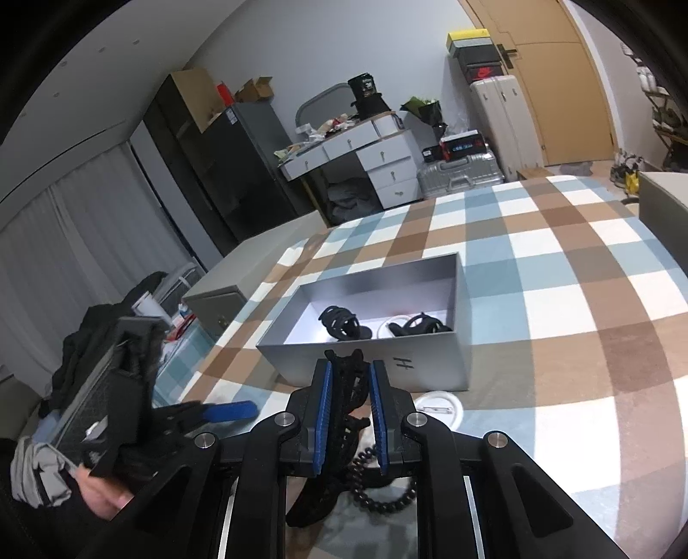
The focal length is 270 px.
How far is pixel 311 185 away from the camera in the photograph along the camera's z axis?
6.530ft

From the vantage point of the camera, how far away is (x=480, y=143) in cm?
106.9

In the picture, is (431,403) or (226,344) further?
(226,344)

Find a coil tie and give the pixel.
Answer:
(379, 490)

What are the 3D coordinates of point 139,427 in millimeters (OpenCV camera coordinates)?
(-129, 78, 108)

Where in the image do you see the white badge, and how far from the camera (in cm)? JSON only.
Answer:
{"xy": [438, 408], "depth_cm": 17.2}

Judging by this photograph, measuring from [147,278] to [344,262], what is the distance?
2.34m

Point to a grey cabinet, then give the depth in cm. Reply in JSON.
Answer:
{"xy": [241, 280], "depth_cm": 52.6}

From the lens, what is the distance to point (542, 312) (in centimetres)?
18.9

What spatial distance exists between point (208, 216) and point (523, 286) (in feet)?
9.52

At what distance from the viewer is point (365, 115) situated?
4.650 feet

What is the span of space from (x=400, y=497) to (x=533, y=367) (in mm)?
131

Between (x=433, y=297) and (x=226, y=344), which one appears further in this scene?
(x=226, y=344)

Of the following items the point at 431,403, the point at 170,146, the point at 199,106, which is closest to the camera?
the point at 431,403

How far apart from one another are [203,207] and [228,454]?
2938 mm

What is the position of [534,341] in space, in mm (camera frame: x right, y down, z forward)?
(146, 34, 174)

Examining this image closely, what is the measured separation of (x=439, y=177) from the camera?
1.26 meters

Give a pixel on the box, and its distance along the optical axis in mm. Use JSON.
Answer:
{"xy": [430, 362], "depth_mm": 166}

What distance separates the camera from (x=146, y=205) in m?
2.45

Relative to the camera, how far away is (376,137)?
1426mm

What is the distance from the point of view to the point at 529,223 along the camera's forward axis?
29.8 centimetres
